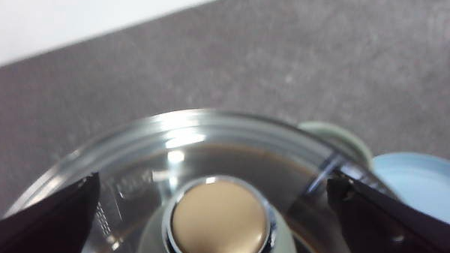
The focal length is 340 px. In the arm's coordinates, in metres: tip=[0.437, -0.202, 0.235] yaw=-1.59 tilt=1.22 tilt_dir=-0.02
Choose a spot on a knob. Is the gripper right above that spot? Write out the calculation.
Knob: at (221, 230)
Going straight down, the gripper lands at: (218, 228)
Offset right in the picture ≈ 0.001 m
Offset up in the picture ≈ -0.001 m
Picture right, in the arm's axes = (cos(yaw), sin(yaw)) = (cos(-1.59), sin(-1.59)) = (-0.019, -1.000)
Picture up, in the arm's axes = (-sin(yaw), cos(yaw)) = (1.000, -0.019)
Move = offset right × picture right + offset up × picture up = 0.001 × (-0.019, -1.000) + (-0.001) × (1.000, -0.019) = (-0.001, -0.001) m
Target = tip + move = (0.437, -0.202) + (-0.001, -0.001) = (0.436, -0.203) m
Length of the move = √((-0.001)² + (-0.001)²) = 0.001 m
Lined up (within 0.02 m)? 0.001 < 0.02, so yes
